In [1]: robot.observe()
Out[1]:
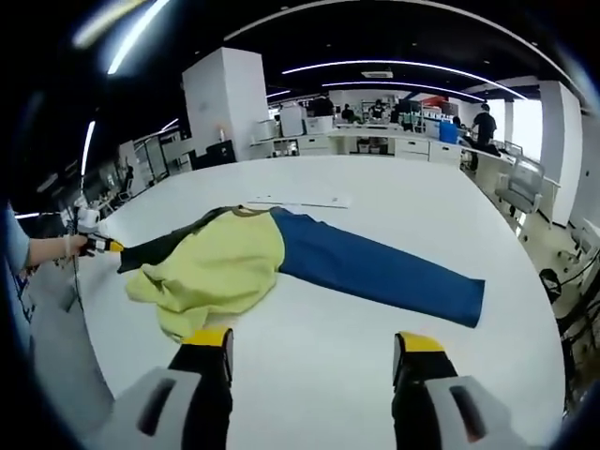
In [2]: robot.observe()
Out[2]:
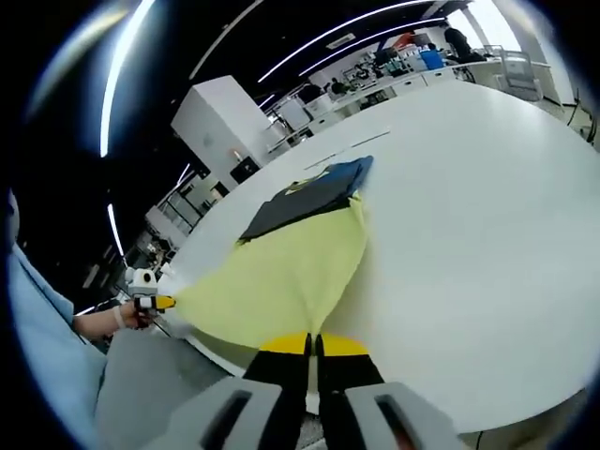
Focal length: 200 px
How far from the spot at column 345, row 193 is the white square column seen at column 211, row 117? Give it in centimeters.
302.1cm.

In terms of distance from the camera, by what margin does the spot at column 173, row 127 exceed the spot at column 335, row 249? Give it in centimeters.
221.8cm.

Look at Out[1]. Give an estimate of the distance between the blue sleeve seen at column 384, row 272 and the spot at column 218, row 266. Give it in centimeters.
26.6cm.

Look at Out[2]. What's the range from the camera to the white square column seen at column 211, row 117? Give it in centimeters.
225.6cm.

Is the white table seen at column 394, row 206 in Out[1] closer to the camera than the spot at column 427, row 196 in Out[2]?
No.

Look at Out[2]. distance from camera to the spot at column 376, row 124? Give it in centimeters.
54.9cm.

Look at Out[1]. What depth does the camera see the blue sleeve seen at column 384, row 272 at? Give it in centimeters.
26.7cm.

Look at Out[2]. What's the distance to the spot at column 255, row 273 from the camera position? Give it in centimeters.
27.4cm.

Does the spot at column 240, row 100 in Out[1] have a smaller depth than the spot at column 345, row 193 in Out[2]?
No.

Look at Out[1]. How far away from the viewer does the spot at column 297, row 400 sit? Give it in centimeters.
14.3cm.

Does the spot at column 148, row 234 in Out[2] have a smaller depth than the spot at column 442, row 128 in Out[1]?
No.

